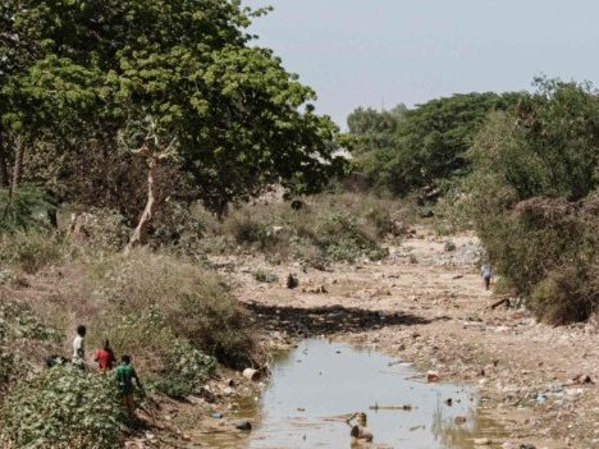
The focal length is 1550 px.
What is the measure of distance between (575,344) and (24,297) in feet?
31.1

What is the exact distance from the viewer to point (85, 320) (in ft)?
67.5

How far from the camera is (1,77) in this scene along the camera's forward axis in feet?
83.5

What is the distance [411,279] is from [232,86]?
1516 cm

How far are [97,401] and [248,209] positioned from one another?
35.9 metres

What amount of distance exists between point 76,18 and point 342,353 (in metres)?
7.49

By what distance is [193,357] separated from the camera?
21044mm

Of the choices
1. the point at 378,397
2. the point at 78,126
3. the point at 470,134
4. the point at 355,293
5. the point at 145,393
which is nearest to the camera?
the point at 145,393

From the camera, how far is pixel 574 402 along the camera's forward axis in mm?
20117

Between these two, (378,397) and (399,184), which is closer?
(378,397)

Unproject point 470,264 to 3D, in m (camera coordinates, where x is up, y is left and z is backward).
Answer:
(-1.13, -4.85, -44.20)

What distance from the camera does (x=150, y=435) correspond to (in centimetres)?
1729

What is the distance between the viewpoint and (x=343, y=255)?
45.7m

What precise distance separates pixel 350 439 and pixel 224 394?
3.57 metres

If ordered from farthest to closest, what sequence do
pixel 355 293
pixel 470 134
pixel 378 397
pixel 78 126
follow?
pixel 470 134 > pixel 355 293 > pixel 78 126 > pixel 378 397

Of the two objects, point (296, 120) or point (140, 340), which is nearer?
point (140, 340)

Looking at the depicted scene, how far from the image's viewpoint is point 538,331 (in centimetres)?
2762

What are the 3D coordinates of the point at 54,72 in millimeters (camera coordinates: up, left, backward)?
(2465, 3969, -25057)

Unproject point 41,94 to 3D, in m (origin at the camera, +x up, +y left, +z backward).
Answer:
(2.08, 4.11, -24.65)

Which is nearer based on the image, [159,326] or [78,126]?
[159,326]

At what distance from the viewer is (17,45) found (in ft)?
84.7

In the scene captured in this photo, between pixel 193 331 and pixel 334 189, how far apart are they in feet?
157

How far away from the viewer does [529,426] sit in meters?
19.0
